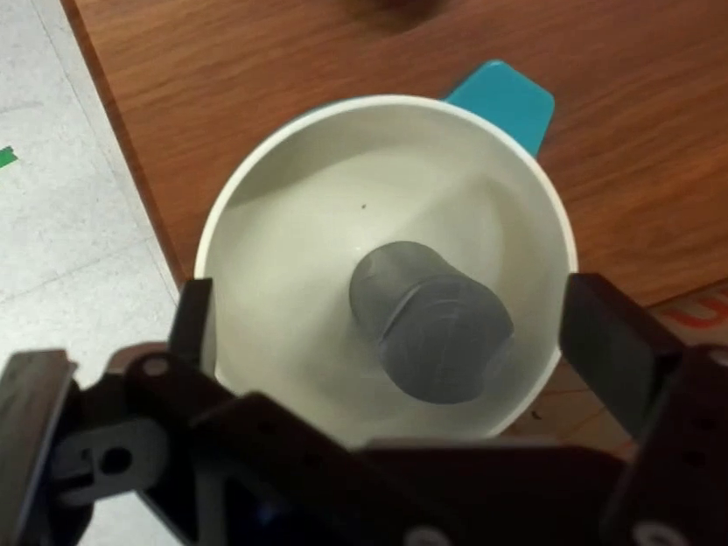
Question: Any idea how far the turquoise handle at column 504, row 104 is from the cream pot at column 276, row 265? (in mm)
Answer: 105 millimeters

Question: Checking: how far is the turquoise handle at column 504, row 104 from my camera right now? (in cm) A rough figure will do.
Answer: 20 centimeters

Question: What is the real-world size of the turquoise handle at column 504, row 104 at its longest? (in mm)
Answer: 30 millimeters

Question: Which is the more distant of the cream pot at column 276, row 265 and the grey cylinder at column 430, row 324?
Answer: The cream pot

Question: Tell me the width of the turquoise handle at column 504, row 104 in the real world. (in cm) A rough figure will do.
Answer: 2 centimeters

